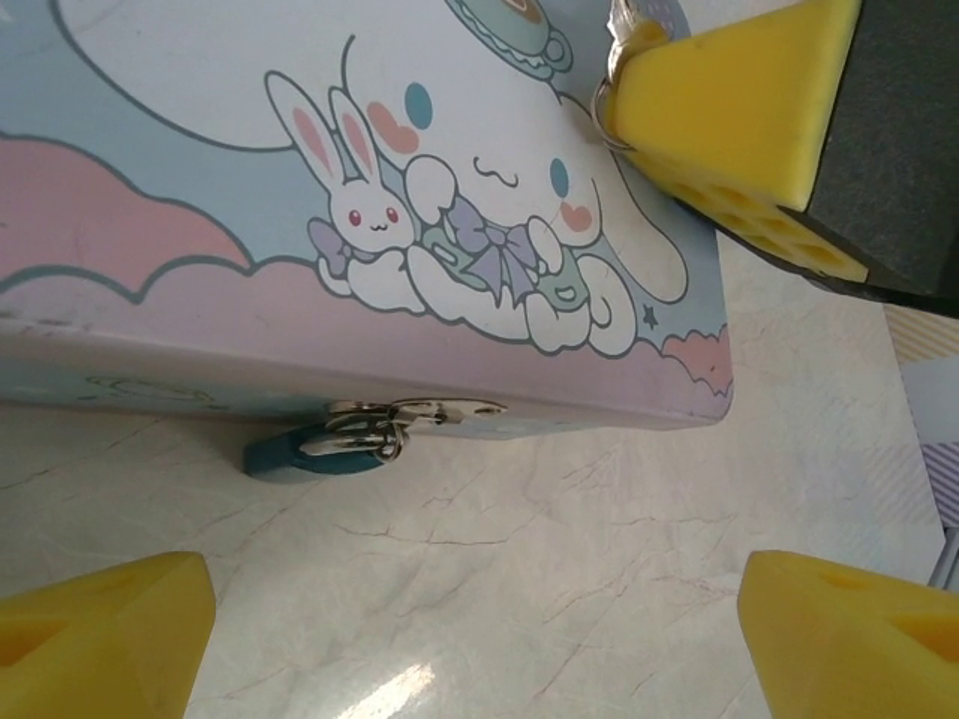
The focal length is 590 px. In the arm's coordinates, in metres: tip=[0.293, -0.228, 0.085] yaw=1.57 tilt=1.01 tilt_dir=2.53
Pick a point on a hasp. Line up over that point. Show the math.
Hasp: pixel (427, 408)
Where the gripper would land: (285, 574)
Gap right in the image: about -0.004 m
Gap up in the image: about 0.029 m
Image right, in the arm's axes = (cos(yaw), sin(yaw)) = (cos(1.57), sin(1.57)) = (0.001, 1.000)
Image up, in the arm's axes = (-sin(yaw), cos(yaw)) = (-1.000, 0.001)
Move = gap right * image right + gap up * image up = -0.004 * (0.001, 1.000) + 0.029 * (-1.000, 0.001) = (-0.029, -0.004) m
Target = tip + move = (0.293, -0.228) + (-0.029, -0.004) = (0.264, -0.232) m
Length of the move = sqrt((-0.029)^2 + (-0.004)^2) = 0.029 m
Lined up before the move (within 0.02 m)? 0.029 >= 0.02, so no
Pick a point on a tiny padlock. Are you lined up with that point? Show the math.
Tiny padlock: pixel (300, 453)
Where the gripper would land: (285, 574)
Gap right in the image: about -0.010 m (as if seen from straight overhead; perspective puts the point's pixel right of the landing spot)
Gap up in the image: about 0.025 m
Image right, in the arm's axes = (cos(yaw), sin(yaw)) = (cos(1.57), sin(1.57)) = (0.001, 1.000)
Image up, in the arm's axes = (-sin(yaw), cos(yaw)) = (-1.000, 0.001)
Move = gap right * image right + gap up * image up = -0.010 * (0.001, 1.000) + 0.025 * (-1.000, 0.001) = (-0.025, -0.010) m
Target = tip + move = (0.293, -0.228) + (-0.025, -0.010) = (0.268, -0.238) m
Length of the move = sqrt((-0.025)^2 + (-0.010)^2) = 0.027 m
Lined up (within 0.02 m)? 0.027 >= 0.02, so no
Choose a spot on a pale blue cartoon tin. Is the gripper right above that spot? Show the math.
Pale blue cartoon tin: pixel (195, 225)
Where the gripper would land: (285, 574)
Gap right in the image: about -0.050 m
Gap up in the image: about 0.041 m
Image right, in the arm's axes = (cos(yaw), sin(yaw)) = (cos(1.57), sin(1.57)) = (0.001, 1.000)
Image up, in the arm's axes = (-sin(yaw), cos(yaw)) = (-1.000, 0.001)
Move = gap right * image right + gap up * image up = -0.050 * (0.001, 1.000) + 0.041 * (-1.000, 0.001) = (-0.041, -0.050) m
Target = tip + move = (0.293, -0.228) + (-0.041, -0.050) = (0.252, -0.278) m
Length of the move = sqrt((-0.041)^2 + (-0.050)^2) = 0.065 m
Lined up (within 0.02 m)? 0.065 >= 0.02, so no
